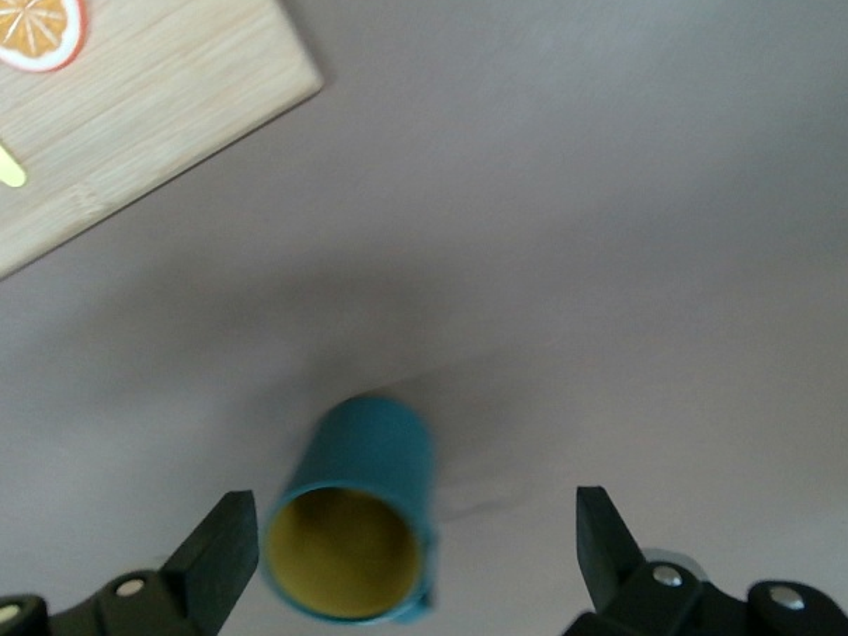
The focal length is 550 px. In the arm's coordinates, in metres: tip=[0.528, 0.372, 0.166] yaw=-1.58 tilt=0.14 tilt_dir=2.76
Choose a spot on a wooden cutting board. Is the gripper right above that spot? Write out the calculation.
Wooden cutting board: at (191, 59)
Where the gripper would land: (446, 333)
Offset right in the image ≈ -0.120 m
Offset up in the image ≈ 0.149 m
Image right, in the arm's axes = (cos(yaw), sin(yaw)) = (cos(-1.58), sin(-1.58)) = (-0.009, -1.000)
Image up, in the arm's axes = (-sin(yaw), cos(yaw)) = (1.000, -0.009)
Move = offset right × image right + offset up × image up = -0.120 × (-0.009, -1.000) + 0.149 × (1.000, -0.009) = (0.150, 0.119) m
New position = tip + move = (0.528, 0.372) + (0.150, 0.119) = (0.678, 0.491) m
Length of the move = √(0.150² + 0.119²) = 0.191 m
Lined up (within 0.02 m)? 0.191 ≥ 0.02, so no
